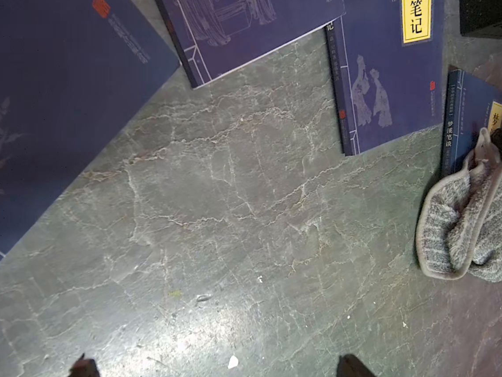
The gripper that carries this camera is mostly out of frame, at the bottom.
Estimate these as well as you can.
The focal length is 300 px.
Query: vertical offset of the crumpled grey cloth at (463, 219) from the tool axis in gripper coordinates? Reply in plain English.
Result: The gripper should go 0.072 meters down.
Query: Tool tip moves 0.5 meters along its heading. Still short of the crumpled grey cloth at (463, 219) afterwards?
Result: Nope.
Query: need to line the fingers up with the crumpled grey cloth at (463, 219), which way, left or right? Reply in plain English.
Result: Easy: right.
